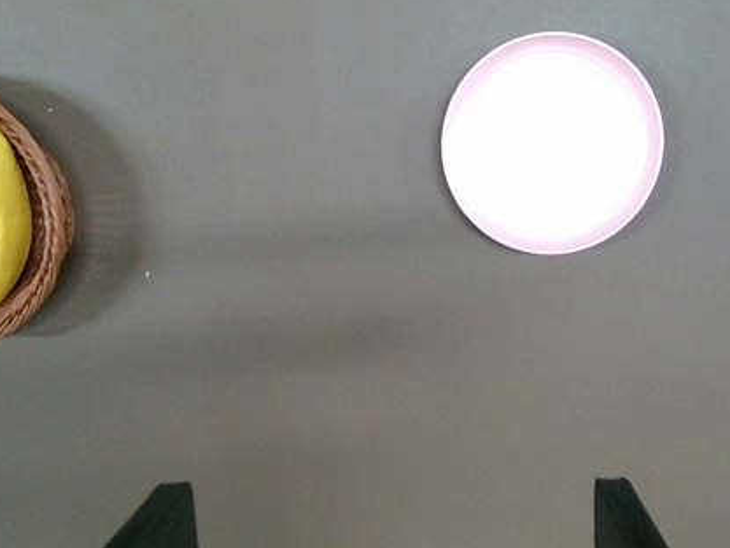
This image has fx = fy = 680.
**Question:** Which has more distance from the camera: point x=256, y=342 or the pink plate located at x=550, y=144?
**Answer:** As for the pink plate located at x=550, y=144 and point x=256, y=342, the farther away is point x=256, y=342.

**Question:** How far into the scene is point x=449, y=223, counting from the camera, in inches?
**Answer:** Point x=449, y=223 has a depth from the camera of 25.1 in.

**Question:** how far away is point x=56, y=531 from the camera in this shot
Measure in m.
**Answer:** Point x=56, y=531 appears at a camera distance of 0.781 m.

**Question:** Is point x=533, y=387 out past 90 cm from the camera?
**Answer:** No.

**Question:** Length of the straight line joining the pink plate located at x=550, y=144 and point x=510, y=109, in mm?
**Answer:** The distance separating the pink plate located at x=550, y=144 and point x=510, y=109 is roughly 49 mm.

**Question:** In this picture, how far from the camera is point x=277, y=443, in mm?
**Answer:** The camera sees point x=277, y=443 at a depth of 718 mm.

